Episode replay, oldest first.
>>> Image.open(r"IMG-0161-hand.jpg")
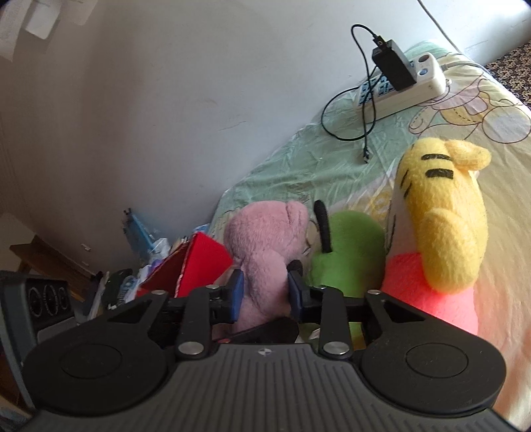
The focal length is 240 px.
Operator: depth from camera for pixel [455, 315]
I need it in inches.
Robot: I'd say 3.9 in.
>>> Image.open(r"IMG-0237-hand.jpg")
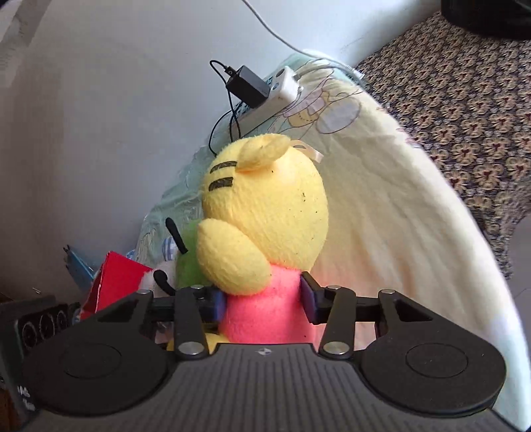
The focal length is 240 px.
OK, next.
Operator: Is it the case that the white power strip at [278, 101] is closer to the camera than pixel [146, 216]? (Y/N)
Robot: Y
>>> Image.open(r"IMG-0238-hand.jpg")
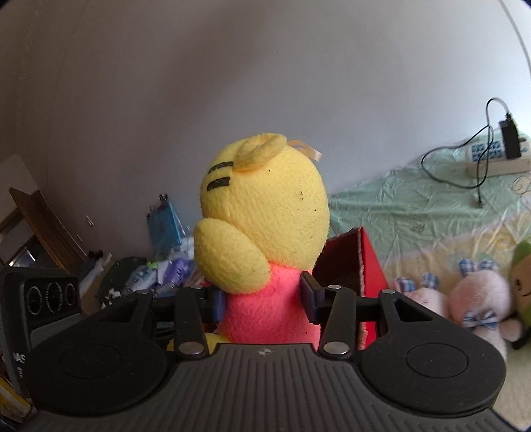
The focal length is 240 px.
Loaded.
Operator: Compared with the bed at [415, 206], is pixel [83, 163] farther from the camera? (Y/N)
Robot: Y
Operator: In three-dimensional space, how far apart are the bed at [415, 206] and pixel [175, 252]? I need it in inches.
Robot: approx 34.8 in
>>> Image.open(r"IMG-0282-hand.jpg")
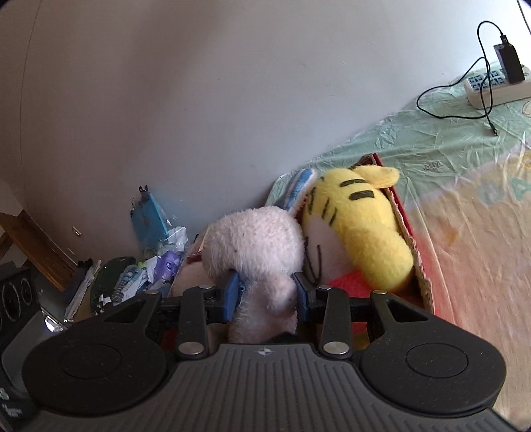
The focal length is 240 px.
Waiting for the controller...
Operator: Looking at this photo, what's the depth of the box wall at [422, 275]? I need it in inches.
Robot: Roughly 4.0 in.
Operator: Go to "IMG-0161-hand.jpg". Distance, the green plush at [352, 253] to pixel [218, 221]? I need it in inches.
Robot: It's about 22.2 in.
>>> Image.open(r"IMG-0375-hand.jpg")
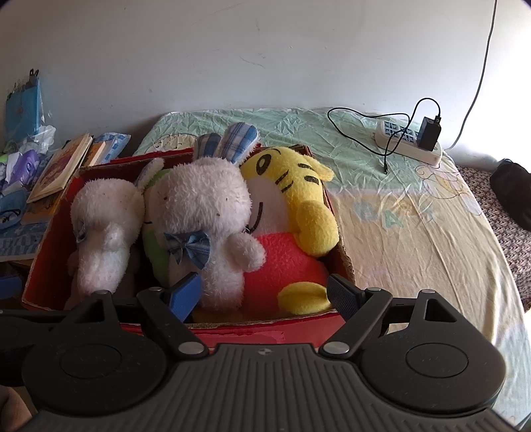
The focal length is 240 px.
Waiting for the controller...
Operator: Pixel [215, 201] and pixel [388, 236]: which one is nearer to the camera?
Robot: Going with pixel [215, 201].
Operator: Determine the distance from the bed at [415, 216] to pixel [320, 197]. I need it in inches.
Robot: Straight line: 10.9 in.
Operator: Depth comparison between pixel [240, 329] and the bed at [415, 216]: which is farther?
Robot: That would be the bed at [415, 216].
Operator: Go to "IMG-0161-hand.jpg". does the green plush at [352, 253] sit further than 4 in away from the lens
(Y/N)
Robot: Y
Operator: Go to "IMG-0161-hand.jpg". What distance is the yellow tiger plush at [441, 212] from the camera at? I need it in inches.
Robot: Somewhere near 3.9 in.
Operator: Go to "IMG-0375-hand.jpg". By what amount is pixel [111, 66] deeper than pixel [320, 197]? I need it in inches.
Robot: Close to 11.3 in.
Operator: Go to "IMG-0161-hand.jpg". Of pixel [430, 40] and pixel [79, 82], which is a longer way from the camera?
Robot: Pixel [79, 82] is the more distant one.
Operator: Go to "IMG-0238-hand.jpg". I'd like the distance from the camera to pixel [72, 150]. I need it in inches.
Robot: 42.6 in or so.
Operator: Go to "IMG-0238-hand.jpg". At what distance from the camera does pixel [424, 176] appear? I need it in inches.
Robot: 18.7 in from the camera.
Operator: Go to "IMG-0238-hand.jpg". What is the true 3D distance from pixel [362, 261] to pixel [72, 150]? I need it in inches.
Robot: I'd say 60.7 in.
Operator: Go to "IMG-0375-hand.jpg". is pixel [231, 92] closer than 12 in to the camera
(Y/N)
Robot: N
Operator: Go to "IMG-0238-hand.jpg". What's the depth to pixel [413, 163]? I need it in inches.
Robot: It's 21.3 in away.
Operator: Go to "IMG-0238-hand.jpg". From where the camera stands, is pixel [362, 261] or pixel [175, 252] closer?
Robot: I'd say pixel [362, 261].
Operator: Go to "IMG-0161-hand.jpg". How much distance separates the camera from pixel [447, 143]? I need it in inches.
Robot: Close to 4.7 in.
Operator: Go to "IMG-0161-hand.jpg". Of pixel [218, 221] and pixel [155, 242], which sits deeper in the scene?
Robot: I think pixel [155, 242].
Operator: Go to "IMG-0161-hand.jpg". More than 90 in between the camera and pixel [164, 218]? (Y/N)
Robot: N
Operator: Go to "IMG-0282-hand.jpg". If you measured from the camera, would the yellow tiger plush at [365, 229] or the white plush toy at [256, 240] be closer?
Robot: Closer: the yellow tiger plush
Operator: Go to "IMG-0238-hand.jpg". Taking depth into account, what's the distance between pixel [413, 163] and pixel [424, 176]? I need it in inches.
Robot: The distance is about 3.2 in.
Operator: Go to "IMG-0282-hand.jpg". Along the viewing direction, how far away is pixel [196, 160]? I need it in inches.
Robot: Close to 29.3 in.
